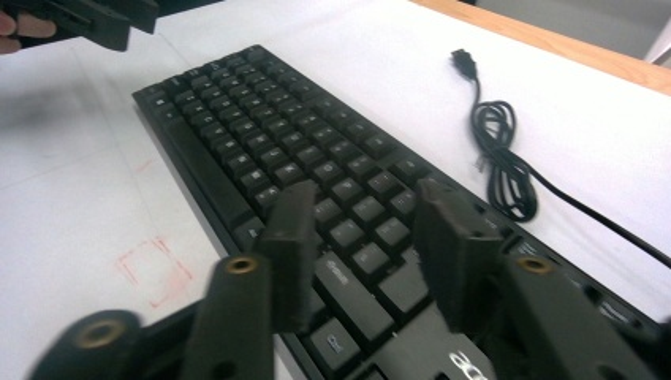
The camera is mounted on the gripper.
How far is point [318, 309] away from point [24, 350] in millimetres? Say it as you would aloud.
One hundred forty-four millimetres
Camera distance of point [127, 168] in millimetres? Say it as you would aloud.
Two hundred fifty millimetres
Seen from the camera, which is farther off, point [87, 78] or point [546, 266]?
Point [87, 78]
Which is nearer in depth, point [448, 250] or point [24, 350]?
Point [448, 250]
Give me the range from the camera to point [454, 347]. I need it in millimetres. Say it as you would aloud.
One hundred forty-one millimetres
